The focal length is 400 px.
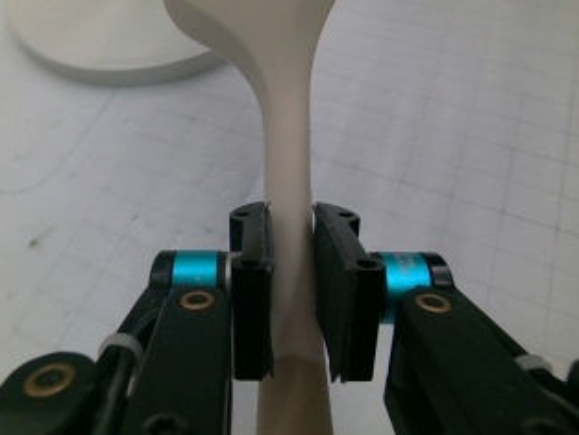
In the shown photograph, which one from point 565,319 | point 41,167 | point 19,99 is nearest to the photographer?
point 565,319

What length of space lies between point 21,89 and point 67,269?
13.4 cm

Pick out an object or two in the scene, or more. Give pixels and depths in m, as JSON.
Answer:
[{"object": "spatula", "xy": [285, 136], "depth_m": 0.104}, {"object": "white mat", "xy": [26, 182], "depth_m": 0.207}]

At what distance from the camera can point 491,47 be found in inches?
9.86

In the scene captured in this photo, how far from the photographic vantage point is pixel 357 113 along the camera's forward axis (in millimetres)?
227

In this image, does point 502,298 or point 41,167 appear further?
point 41,167

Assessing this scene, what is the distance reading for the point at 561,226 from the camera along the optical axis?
0.648 ft

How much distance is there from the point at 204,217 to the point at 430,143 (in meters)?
0.124

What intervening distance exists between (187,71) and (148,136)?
0.160 feet

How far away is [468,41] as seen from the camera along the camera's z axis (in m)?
0.253

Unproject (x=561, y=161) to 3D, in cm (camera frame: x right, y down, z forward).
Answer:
(13.5, -2.8, 21.4)

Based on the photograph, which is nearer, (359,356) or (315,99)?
(359,356)

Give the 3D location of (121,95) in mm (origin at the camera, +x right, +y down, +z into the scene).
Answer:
(-102, -74, 234)

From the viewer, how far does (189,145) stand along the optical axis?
8.56 inches

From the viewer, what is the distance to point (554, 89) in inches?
9.27

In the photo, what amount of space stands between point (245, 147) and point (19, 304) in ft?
0.445

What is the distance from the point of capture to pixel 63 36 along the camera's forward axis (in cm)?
24.2

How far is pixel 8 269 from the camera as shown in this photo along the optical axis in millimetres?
184
